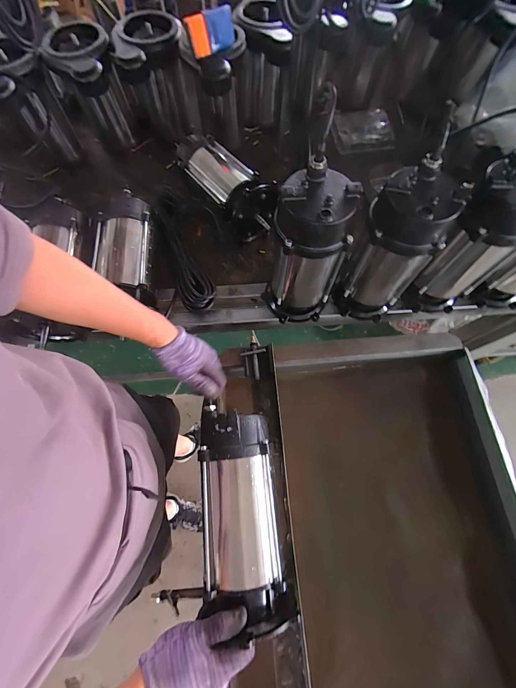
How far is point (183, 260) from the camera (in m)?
0.655
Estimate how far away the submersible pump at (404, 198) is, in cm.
53.1
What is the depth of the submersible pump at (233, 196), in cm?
68.2
